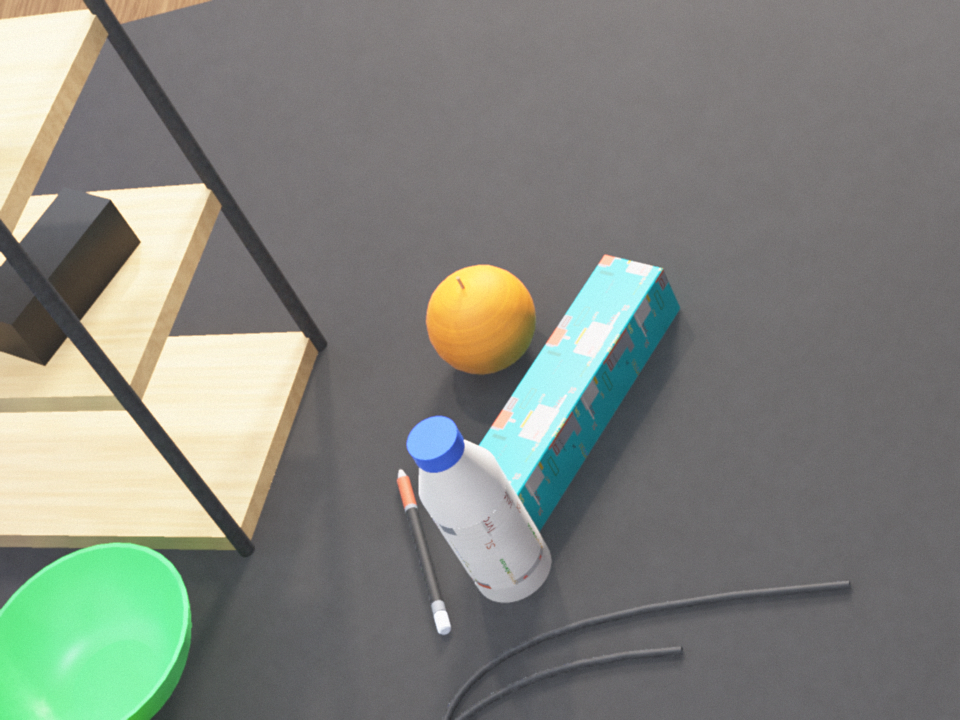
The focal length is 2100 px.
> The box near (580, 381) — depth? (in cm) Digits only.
129
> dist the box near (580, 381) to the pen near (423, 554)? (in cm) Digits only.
14
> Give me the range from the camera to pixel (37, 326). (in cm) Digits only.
127
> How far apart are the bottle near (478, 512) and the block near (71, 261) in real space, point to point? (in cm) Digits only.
30
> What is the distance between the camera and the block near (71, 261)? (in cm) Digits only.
128
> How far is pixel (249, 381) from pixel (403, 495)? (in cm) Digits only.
17
